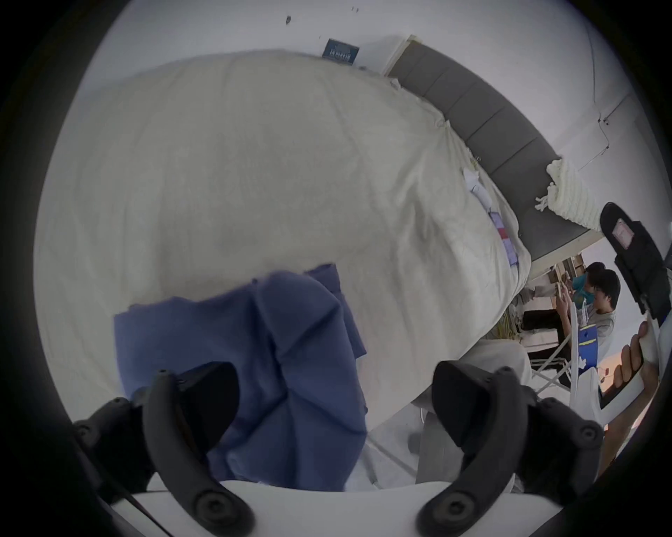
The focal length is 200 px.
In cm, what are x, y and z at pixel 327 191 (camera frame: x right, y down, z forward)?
(-1.2, -10.1, 24.6)

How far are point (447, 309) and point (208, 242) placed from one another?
0.32 metres

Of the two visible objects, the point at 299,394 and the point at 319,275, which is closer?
the point at 299,394

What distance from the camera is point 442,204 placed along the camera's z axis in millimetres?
346

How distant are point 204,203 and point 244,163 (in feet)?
0.25

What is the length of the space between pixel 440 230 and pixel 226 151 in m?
0.36

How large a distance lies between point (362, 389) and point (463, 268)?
27.1 centimetres

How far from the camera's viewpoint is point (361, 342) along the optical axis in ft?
0.65

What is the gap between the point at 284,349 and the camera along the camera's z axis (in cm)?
15.1

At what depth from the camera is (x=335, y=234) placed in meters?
0.23

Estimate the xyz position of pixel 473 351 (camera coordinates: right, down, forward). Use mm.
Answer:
(297, 179, 341)

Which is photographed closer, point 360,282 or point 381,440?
point 360,282

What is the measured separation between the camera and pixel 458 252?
31.7cm

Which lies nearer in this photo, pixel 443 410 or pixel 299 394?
pixel 443 410

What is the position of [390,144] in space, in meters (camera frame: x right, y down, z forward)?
(0.110, -0.256, 0.347)

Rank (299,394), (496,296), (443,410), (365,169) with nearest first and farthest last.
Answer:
1. (443,410)
2. (299,394)
3. (365,169)
4. (496,296)

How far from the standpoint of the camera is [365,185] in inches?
10.89

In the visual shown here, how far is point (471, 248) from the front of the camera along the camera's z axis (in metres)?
0.34

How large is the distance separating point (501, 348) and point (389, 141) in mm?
496

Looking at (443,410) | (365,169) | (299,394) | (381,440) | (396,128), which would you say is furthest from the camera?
(381,440)

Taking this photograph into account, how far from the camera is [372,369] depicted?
0.20m

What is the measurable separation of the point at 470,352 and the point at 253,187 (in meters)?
0.50

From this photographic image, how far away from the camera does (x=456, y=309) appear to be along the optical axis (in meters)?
0.28
